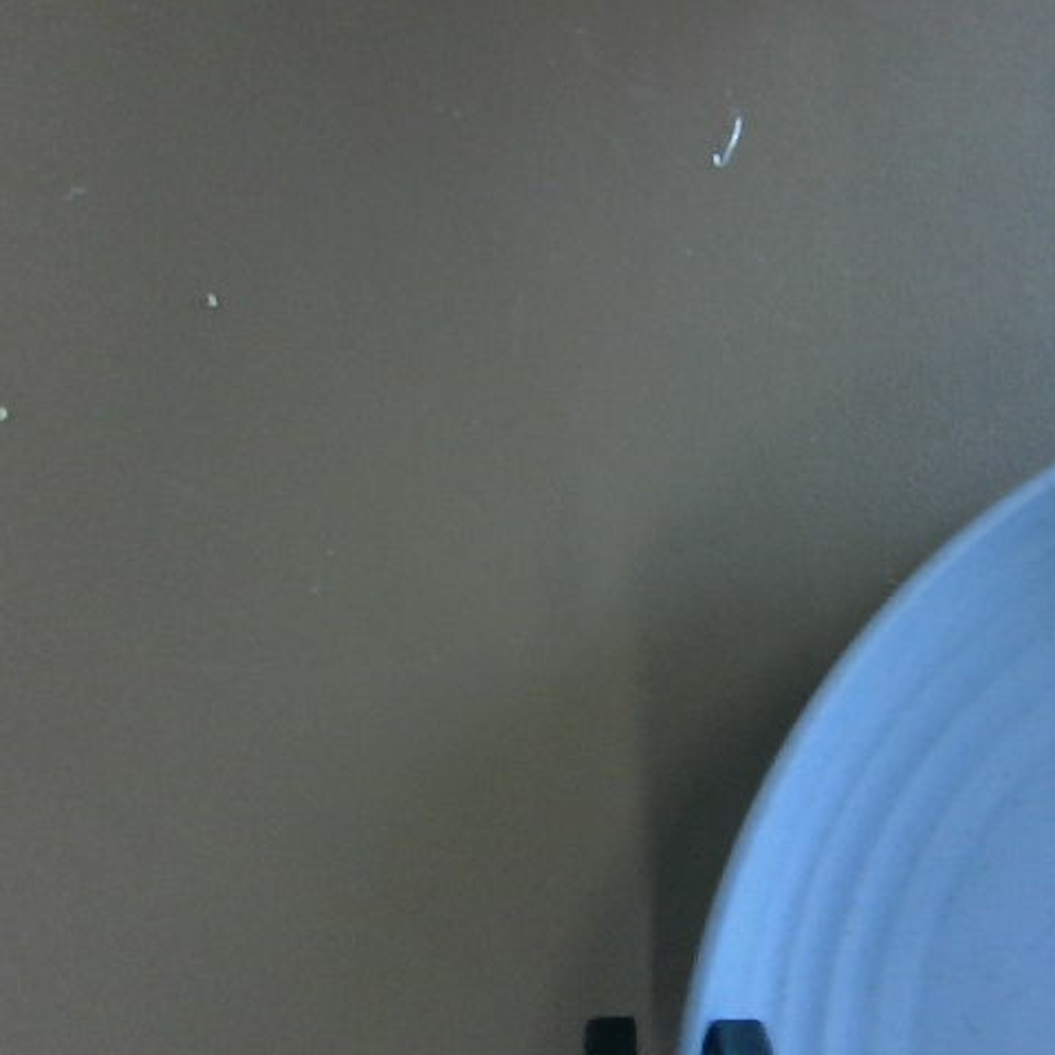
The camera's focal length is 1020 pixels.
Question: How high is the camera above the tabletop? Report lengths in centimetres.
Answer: 17.3cm

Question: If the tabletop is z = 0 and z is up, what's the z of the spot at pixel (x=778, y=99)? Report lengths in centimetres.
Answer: 0.0cm

